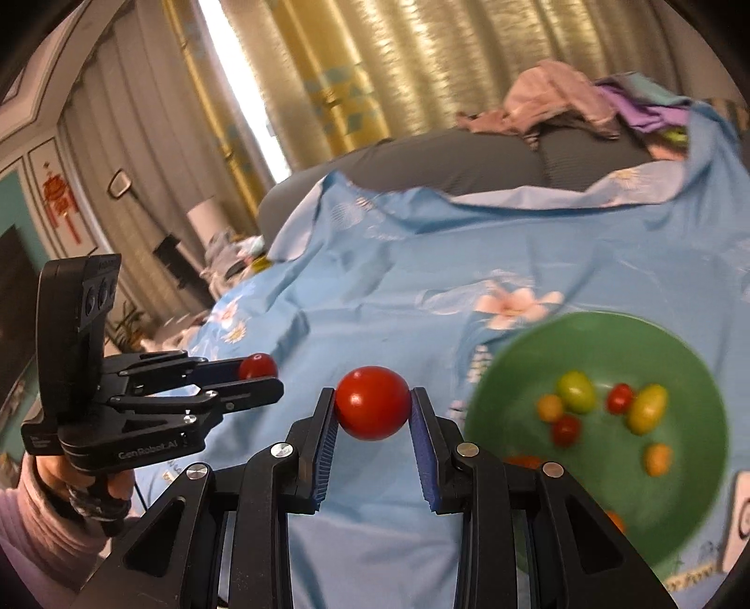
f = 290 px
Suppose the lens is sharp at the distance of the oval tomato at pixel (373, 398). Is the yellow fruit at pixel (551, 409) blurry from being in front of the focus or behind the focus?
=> Behind the focus.
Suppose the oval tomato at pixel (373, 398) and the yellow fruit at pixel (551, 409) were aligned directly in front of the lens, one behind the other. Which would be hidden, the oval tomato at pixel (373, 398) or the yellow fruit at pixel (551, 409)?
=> The yellow fruit.
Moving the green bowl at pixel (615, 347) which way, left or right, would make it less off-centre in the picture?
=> Left.
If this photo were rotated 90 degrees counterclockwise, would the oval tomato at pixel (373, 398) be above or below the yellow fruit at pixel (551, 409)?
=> Below.
